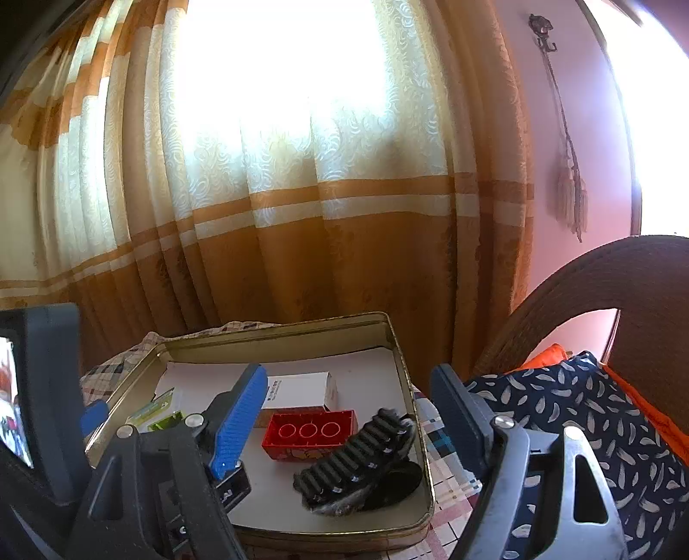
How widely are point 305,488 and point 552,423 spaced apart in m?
0.272

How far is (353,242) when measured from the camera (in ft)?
1.491

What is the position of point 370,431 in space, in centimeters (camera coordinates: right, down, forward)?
(1.2, 7.2, 12.9)

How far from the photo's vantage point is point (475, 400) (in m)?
0.078

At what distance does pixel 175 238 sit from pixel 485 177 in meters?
0.674

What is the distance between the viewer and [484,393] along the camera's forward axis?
27.9 centimetres

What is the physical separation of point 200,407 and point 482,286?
433 mm

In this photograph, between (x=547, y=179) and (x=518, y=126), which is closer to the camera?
(x=518, y=126)

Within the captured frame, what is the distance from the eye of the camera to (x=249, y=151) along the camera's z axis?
41.4 cm

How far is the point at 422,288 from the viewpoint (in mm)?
488

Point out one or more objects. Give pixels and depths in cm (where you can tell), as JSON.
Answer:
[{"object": "wicker chair", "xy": [603, 275]}, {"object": "white box", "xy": [299, 390], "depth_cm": 19.9}, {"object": "green brick", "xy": [166, 424]}, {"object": "black sequinned hair clip", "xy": [361, 465], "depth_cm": 11.4}, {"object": "gold-rimmed tin tray", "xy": [400, 366]}, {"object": "feather-print cushion", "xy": [581, 422]}]

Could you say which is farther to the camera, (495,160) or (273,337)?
(495,160)

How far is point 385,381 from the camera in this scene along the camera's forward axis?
0.224m

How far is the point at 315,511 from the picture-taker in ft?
0.332

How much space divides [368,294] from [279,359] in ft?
0.841

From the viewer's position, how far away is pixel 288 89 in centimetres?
38.2

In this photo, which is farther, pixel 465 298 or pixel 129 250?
pixel 129 250

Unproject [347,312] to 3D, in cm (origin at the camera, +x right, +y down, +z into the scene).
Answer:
(0.0, 2.9, 50.3)
